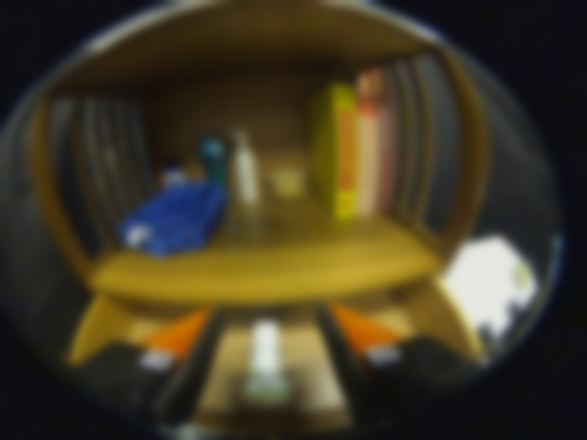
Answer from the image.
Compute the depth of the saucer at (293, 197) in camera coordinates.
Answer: 422 millimeters.
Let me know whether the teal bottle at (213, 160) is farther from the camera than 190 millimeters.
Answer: Yes.
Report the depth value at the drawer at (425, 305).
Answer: 216 millimeters.
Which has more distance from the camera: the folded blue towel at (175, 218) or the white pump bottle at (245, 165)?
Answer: The white pump bottle.
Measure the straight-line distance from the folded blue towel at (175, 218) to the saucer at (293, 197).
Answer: 244 millimeters.
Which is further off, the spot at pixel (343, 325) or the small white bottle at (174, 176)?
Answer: The small white bottle at (174, 176).
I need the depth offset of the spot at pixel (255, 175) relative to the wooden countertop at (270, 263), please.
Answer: 203 millimeters.
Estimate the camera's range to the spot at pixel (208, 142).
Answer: 357 millimeters.
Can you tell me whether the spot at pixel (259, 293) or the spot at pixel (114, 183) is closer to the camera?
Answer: The spot at pixel (259, 293).
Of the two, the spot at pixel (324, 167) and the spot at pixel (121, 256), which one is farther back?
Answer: The spot at pixel (324, 167).
